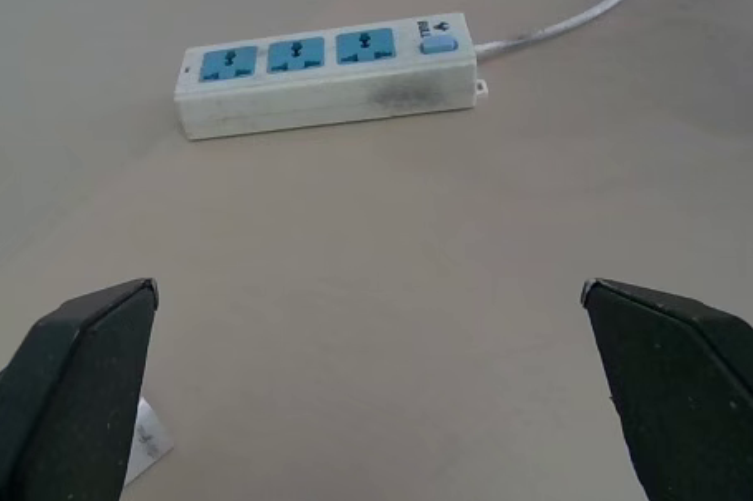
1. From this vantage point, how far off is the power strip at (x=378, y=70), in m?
0.367 m.
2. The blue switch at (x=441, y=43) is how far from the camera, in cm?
36.8 cm.
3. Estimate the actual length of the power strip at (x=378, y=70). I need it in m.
0.171 m.
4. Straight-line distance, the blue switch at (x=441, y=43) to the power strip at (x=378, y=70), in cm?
3.9 cm.
